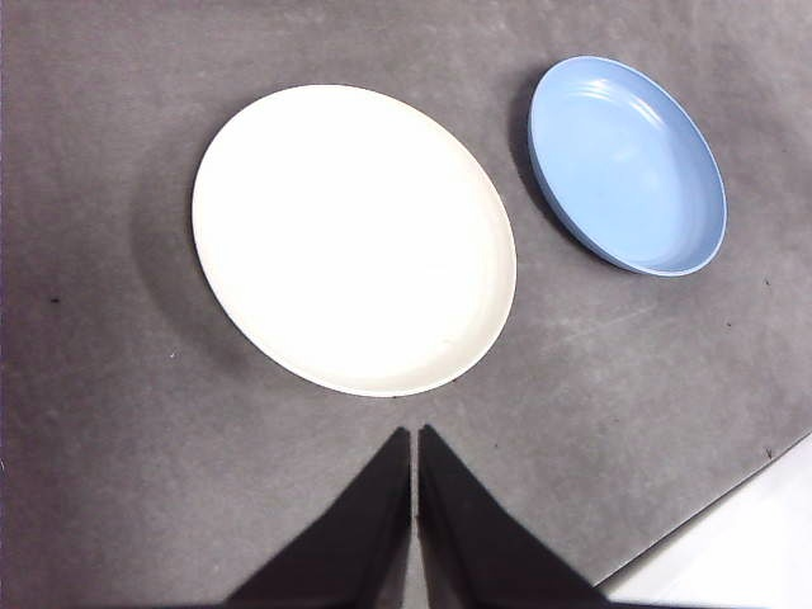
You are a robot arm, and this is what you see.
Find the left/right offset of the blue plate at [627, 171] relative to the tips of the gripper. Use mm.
It's 182 mm to the right.

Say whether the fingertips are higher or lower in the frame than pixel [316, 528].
In the frame, the fingertips appear higher than pixel [316, 528].

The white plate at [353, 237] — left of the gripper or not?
Yes

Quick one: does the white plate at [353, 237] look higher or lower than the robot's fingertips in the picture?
In the picture, the white plate at [353, 237] appears higher than the robot's fingertips.

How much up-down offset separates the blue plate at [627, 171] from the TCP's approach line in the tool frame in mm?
Target offset 4 mm up.

